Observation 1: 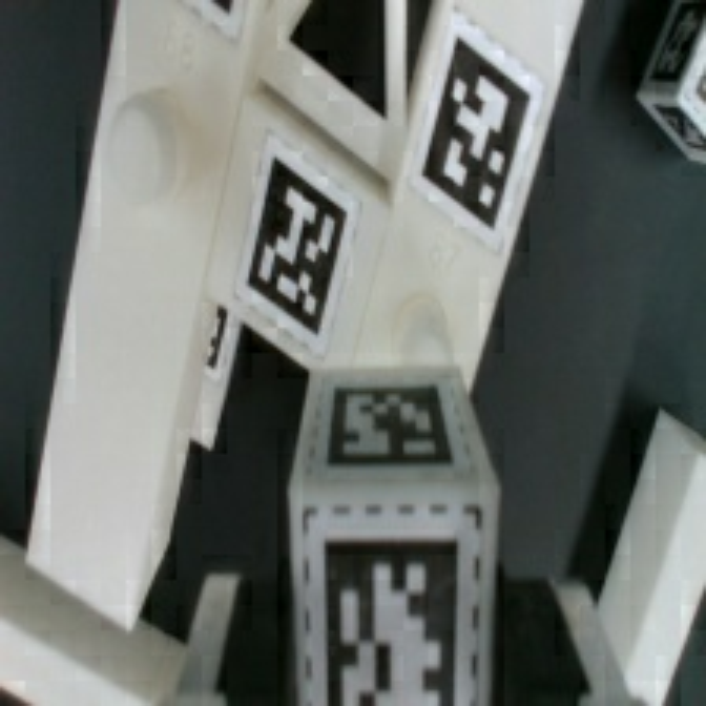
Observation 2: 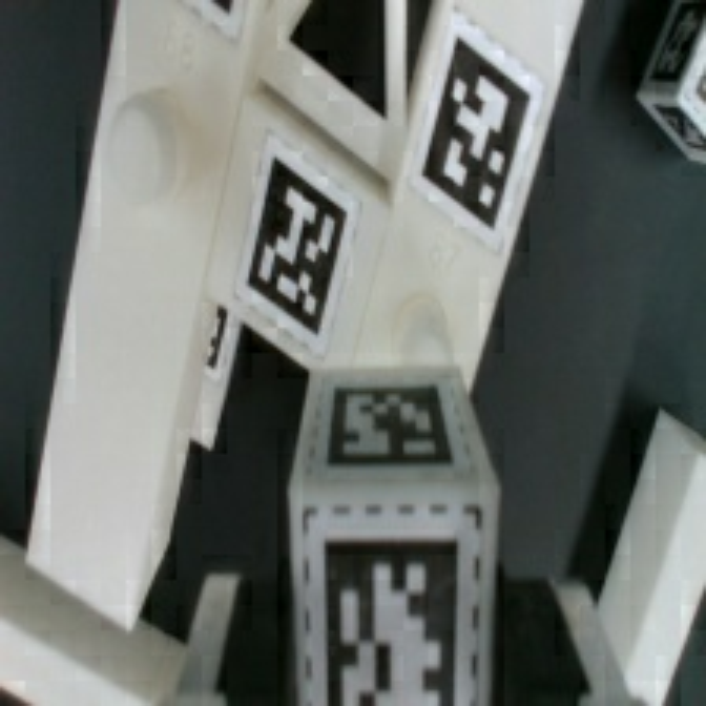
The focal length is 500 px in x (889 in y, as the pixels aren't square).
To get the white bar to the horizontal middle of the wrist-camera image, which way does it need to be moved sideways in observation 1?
left
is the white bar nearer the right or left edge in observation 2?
right
